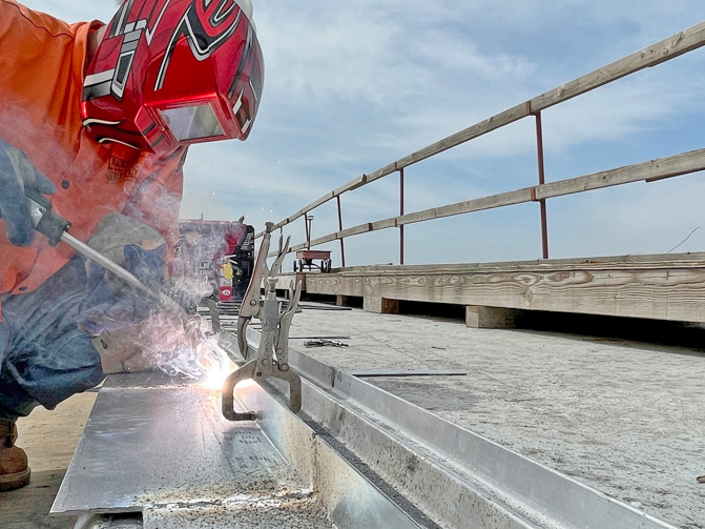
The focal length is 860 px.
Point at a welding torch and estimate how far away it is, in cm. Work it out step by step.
Pixel: (87, 251)
Endpoints: (25, 197), (195, 312)
Span in the image = sqrt((195 - 25)^2 + (312 - 197)^2) = 205 px
True span ≈ 30.9 cm
Distance = focal length * true span / span in the image = 860 * 30.9 / 205 = 129.6 cm
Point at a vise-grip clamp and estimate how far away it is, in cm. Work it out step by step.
Pixel: (270, 332)
Endpoints: (254, 419), (272, 228)
Span in the image = sqrt((272 - 254)^2 + (419 - 228)^2) = 192 px
True span ≈ 22.4 cm
Distance = focal length * true span / span in the image = 860 * 22.4 / 192 = 100.3 cm
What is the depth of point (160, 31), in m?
1.427
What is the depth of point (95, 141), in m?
1.459
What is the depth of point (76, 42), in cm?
141.2
